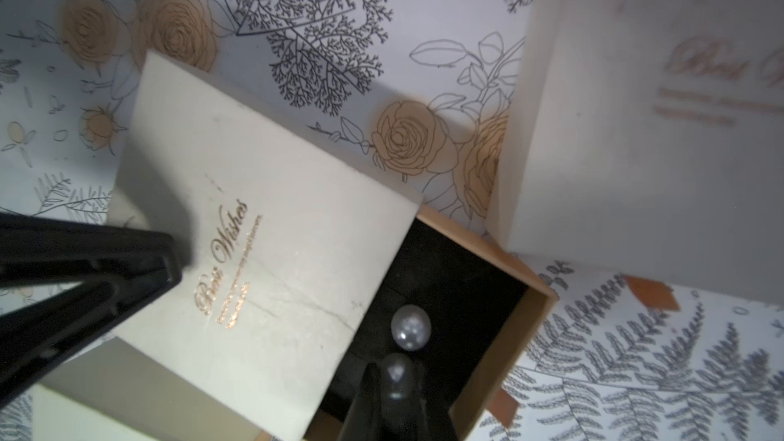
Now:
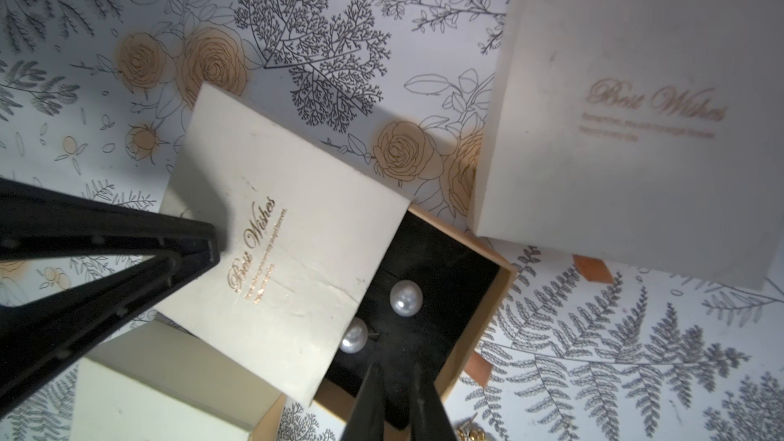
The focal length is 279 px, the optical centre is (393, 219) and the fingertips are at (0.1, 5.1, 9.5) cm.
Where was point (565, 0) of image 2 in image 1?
out of view
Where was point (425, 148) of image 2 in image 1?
[436, 135]
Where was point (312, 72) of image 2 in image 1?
[296, 39]
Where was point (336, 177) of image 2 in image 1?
[324, 175]
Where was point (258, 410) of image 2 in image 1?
out of view
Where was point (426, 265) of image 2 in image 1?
[437, 282]
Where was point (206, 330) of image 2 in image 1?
[172, 358]
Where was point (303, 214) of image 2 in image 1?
[283, 221]
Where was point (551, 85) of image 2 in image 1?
[617, 50]
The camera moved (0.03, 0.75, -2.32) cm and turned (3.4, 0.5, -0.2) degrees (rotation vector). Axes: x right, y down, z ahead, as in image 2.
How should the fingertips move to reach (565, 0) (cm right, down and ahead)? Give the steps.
Same point in image 1: out of view, so can't triangulate
Depth by eye ≈ 8.8 cm
Right of the camera ≈ 5.4 cm
Down from the camera ≈ -6.5 cm
From the fingertips = (right, down, depth) − fingertips = (5.4, -6.5, 8.8) − (0.1, 5.1, 9.5) = (5.3, -11.6, -0.7) cm
Would the fingertips close on that exact spot? no
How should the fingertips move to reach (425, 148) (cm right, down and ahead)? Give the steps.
Same point in image 1: (436, 135)
Lens distortion: small
Without the rotation = (436, 135) rotated by (-3.4, -0.5, 0.2) degrees = (433, 153)
Shift in x = 433 − 425 = 8 px, too small to triangulate
Depth by eye ≈ 13.4 cm
Right of the camera ≈ 1.5 cm
Down from the camera ≈ -3.2 cm
From the fingertips = (right, down, depth) − fingertips = (1.5, -3.2, 13.4) − (0.1, 5.1, 9.5) = (1.4, -8.3, 3.9) cm
Would the fingertips close on that exact spot? no
